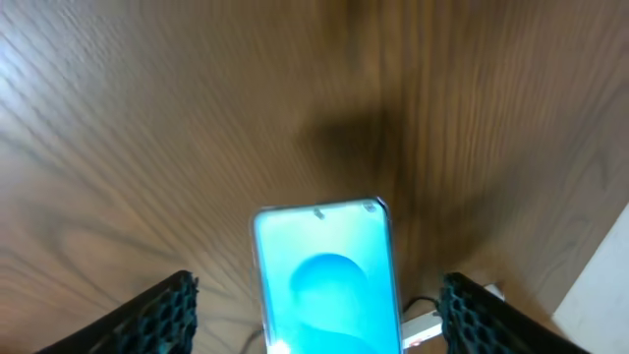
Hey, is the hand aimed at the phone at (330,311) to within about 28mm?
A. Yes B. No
B
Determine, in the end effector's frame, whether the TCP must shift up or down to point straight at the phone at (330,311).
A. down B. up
A
